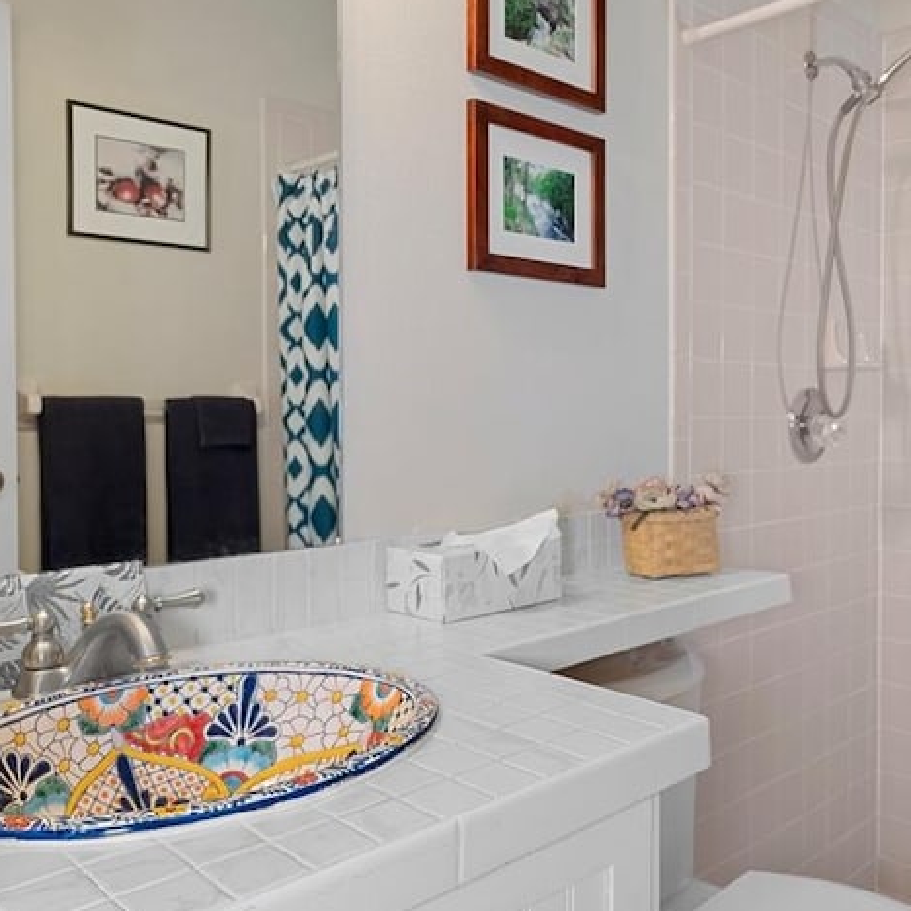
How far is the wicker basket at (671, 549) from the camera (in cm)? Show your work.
Edges: (622, 544), (720, 544)
True span ≈ 16.2 cm
Span in pixels = 720 - 622 = 98 px
Focal length ≈ 980 px
Depth = focal length × true span / span in pixels = 980 × 16.2 / 98 = 162.0 cm
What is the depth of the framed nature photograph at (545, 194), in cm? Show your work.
Edges: (535, 117), (535, 280)
True span ≈ 26.5 cm
Span in pixels = 280 - 117 = 163 px
Depth = focal length × true span / span in pixels = 980 × 26.5 / 163 = 159.3 cm
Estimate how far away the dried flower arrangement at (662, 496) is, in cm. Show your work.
Edges: (599, 502), (725, 490)
True span ≈ 21.4 cm
Span in pixels = √((725 - 599)² + (502 - 490)²) = 127 px
Depth = focal length × true span / span in pixels = 980 × 21.4 / 127 = 165.1 cm
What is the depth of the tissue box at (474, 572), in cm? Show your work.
Edges: (386, 586), (562, 573)
True span ≈ 24.1 cm
Span in pixels = √((562 - 386)² + (586 - 573)²) = 176 px
Depth = focal length × true span / span in pixels = 980 × 24.1 / 176 = 134.2 cm
